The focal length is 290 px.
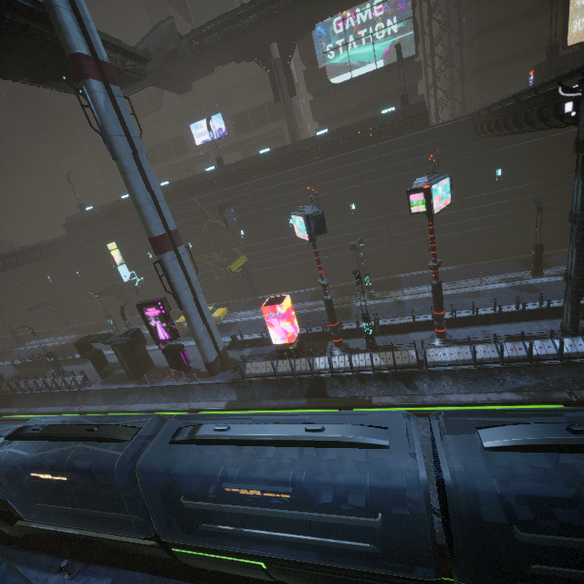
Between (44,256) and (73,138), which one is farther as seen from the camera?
(73,138)

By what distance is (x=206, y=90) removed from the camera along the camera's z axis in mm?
39719

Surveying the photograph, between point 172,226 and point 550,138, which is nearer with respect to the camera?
point 172,226

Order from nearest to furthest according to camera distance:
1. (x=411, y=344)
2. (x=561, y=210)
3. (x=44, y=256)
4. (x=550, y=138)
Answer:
(x=411, y=344) → (x=550, y=138) → (x=561, y=210) → (x=44, y=256)

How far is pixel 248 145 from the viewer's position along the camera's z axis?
4134cm

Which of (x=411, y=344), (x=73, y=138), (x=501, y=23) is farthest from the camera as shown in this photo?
(x=73, y=138)

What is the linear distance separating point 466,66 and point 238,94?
27207 mm

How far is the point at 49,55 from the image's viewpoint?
48.9 ft

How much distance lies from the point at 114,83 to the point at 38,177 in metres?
50.3

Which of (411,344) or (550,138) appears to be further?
(550,138)

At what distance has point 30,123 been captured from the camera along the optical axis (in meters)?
44.4

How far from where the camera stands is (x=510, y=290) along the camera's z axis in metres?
20.8

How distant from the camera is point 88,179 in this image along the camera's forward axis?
4894 cm

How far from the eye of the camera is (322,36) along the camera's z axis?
30.7 metres

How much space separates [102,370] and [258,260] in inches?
685

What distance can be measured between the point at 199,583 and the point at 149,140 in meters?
51.1

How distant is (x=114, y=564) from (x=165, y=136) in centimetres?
4810

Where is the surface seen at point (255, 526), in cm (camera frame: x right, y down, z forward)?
(-119, 753, 940)

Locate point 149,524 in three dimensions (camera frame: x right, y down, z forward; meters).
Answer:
(-5.05, 8.21, 10.33)

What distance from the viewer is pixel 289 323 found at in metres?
25.1

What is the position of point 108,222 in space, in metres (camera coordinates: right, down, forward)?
(-21.72, -8.25, 34.50)

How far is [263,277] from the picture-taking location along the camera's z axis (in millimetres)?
32531

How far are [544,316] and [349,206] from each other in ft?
55.1
